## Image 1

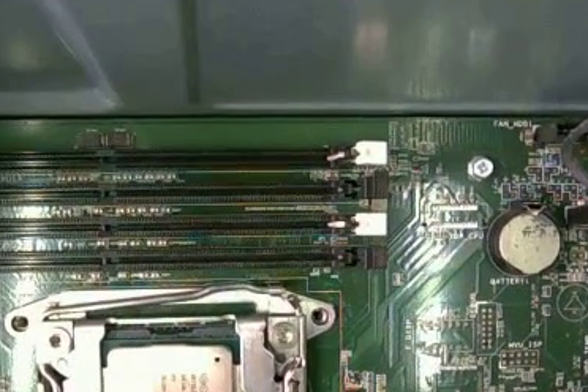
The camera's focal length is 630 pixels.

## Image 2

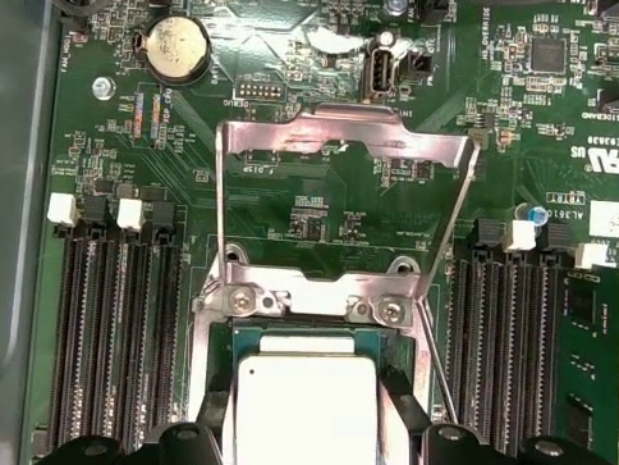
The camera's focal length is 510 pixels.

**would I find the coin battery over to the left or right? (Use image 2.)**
left

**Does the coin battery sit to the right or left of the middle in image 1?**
right

